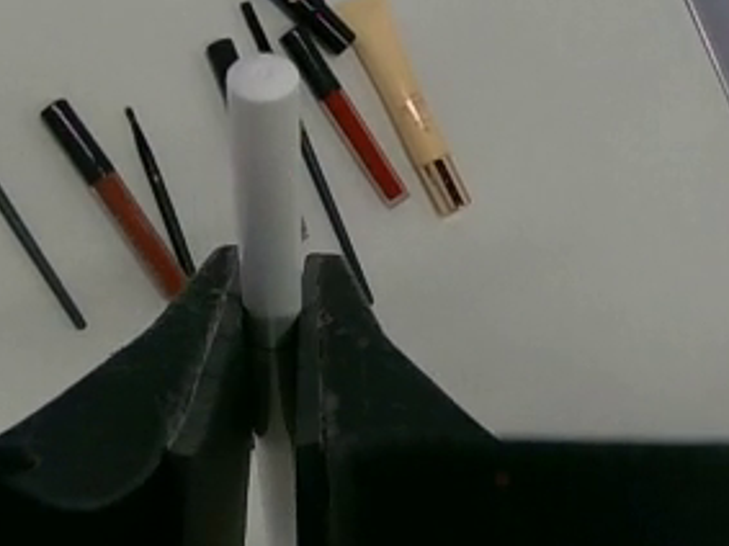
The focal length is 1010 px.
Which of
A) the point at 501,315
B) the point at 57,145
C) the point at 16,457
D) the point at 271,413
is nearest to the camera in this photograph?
the point at 16,457

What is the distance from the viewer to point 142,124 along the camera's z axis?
17.72 inches

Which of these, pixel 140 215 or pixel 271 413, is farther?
pixel 140 215

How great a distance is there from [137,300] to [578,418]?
254 mm

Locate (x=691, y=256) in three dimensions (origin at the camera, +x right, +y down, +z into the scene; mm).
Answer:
(203, -12, 636)

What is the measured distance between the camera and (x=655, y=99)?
649mm

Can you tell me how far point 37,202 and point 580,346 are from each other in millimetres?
307

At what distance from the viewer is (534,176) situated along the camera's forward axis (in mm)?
576

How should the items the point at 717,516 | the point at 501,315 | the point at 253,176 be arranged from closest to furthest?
the point at 717,516 → the point at 253,176 → the point at 501,315

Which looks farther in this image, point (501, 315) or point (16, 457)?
point (501, 315)

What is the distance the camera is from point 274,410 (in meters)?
0.14

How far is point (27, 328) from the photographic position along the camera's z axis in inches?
16.00

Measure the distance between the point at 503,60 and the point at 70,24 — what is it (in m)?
0.26

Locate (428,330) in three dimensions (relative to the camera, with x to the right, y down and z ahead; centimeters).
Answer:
(3.2, 2.8, 51.5)

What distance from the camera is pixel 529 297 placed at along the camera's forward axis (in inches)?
21.91

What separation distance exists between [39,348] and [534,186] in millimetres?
293

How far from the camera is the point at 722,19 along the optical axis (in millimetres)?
737

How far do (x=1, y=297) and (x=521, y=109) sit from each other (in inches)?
12.38

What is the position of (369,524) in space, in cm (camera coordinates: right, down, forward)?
(0.0, 1.1, 4.4)

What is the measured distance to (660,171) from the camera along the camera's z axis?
0.64 meters

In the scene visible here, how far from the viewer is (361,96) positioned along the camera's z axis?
520mm

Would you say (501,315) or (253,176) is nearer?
(253,176)

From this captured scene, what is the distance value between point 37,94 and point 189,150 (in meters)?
0.07
